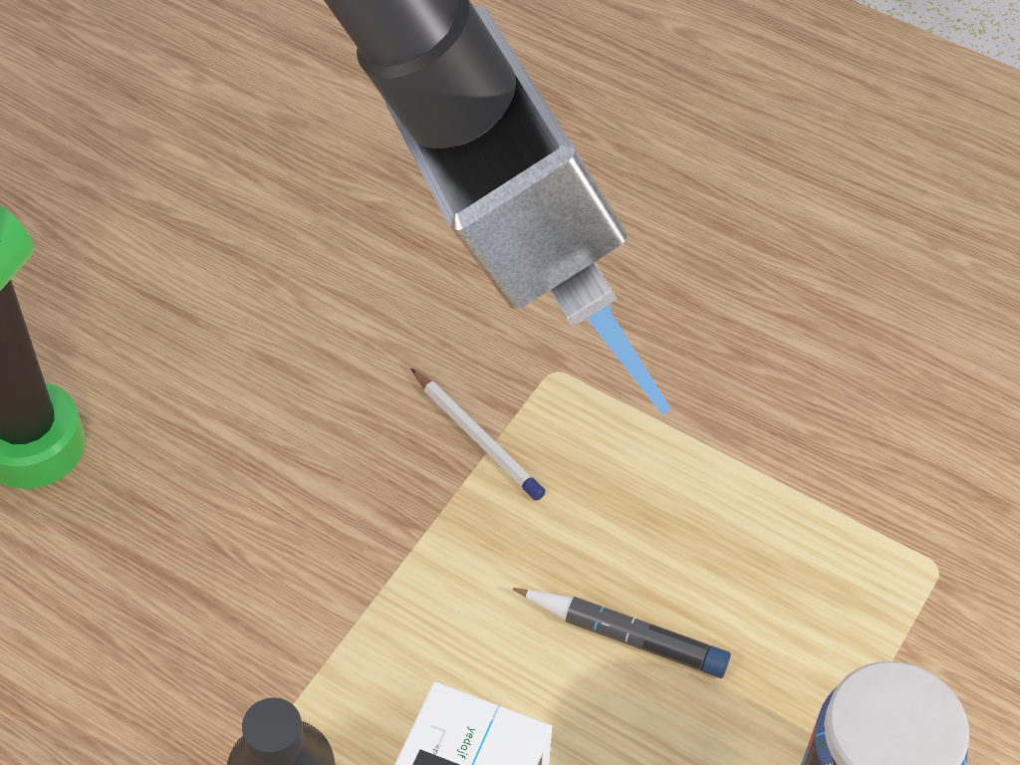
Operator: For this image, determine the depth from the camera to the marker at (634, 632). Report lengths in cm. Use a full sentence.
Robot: The distance between the lens and the marker at (634, 632) is 111.1 centimeters.
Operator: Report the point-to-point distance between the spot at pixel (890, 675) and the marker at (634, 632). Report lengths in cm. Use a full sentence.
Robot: The Euclidean distance from the spot at pixel (890, 675) to the marker at (634, 632) measures 19.8 centimeters.
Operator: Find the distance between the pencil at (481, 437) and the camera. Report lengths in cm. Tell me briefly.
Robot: The depth of the pencil at (481, 437) is 120.3 centimeters.
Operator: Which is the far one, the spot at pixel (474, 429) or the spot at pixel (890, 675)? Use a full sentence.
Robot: Depth comparison of the spot at pixel (474, 429) and the spot at pixel (890, 675): the farther is the spot at pixel (474, 429).
